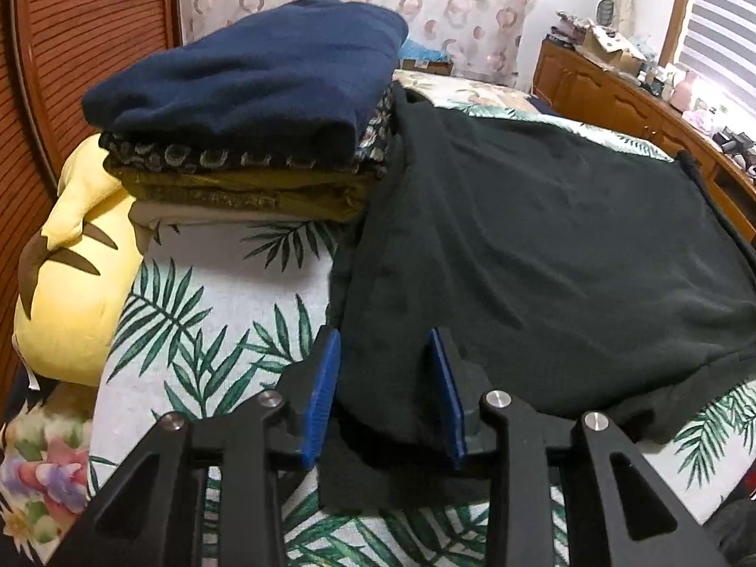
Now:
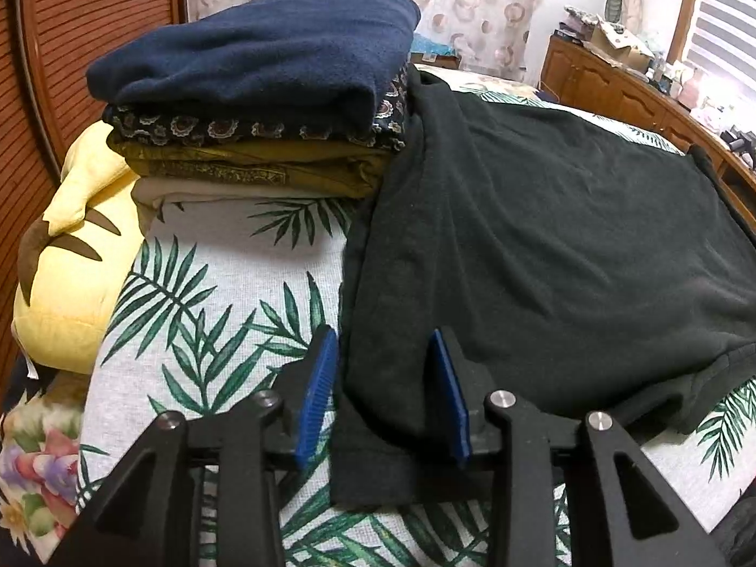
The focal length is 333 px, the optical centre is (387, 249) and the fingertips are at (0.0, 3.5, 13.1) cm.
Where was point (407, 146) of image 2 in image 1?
[390, 170]
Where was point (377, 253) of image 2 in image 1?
[363, 272]
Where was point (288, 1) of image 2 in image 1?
[276, 23]
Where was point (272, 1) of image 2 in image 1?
[260, 23]
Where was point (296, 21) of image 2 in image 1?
[282, 48]
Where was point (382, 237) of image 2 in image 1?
[368, 256]
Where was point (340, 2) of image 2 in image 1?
[326, 25]
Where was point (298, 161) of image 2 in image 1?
[286, 188]
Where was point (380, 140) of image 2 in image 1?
[363, 167]
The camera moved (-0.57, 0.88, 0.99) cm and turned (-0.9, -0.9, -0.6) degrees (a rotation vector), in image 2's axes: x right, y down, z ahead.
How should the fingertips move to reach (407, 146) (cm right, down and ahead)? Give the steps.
Same point in image 1: (390, 170)
Lens distortion: too large to triangulate
Estimated depth ≈ 16.3 cm
Right of the camera ≈ 1.0 cm
Down from the camera ≈ -5.2 cm
From the fingertips = (right, down, depth) - fingertips = (1.0, -5.2, 16.3) - (0.0, 3.5, 13.1) = (1.0, -8.7, 3.2) cm
Between the fingers? no
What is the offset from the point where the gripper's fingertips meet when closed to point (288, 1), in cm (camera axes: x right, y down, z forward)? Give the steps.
Same point in image 1: (276, 23)
Lens distortion: too large to triangulate
Estimated depth ≈ 18.6 cm
Right of the camera ≈ -7.2 cm
Down from the camera ≈ -18.2 cm
From the fingertips = (right, down, depth) - fingertips = (-7.2, -18.2, 18.6) - (0.0, 3.5, 13.1) = (-7.2, -21.7, 5.5) cm
Between the fingers? no
